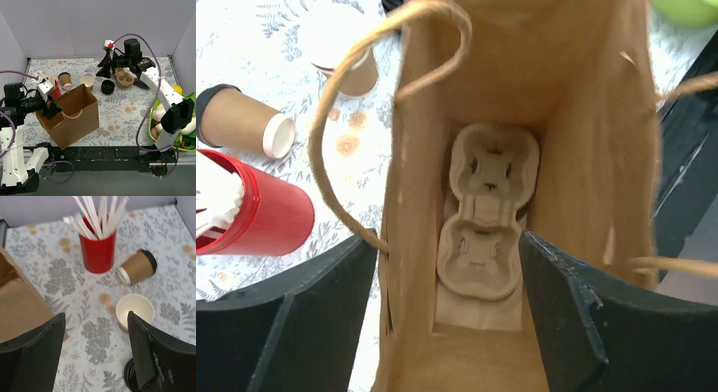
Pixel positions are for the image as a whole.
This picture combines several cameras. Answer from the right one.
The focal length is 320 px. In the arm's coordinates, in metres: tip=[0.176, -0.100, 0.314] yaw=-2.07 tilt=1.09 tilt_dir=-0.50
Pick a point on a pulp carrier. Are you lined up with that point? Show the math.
Pulp carrier: pixel (481, 212)
Going straight down, the gripper lands at: (450, 257)
Offset right in the picture ≈ 0.039 m
Offset up in the picture ≈ 0.056 m
Picture right, in the arm's axes = (cos(yaw), sin(yaw)) = (cos(-2.07), sin(-2.07)) = (-0.479, -0.878)
Picture up, in the arm's axes = (-sin(yaw), cos(yaw)) = (0.878, -0.479)
Move = offset right × picture right + offset up × picture up = 0.039 × (-0.479, -0.878) + 0.056 × (0.878, -0.479) = (0.030, -0.061) m
Goal = tip + move = (0.176, -0.100) + (0.030, -0.061) = (0.206, -0.161) m
Distance to move = √(0.030² + (-0.061)²) = 0.068 m
Lined up (within 0.02 m)? 0.068 ≥ 0.02, so no
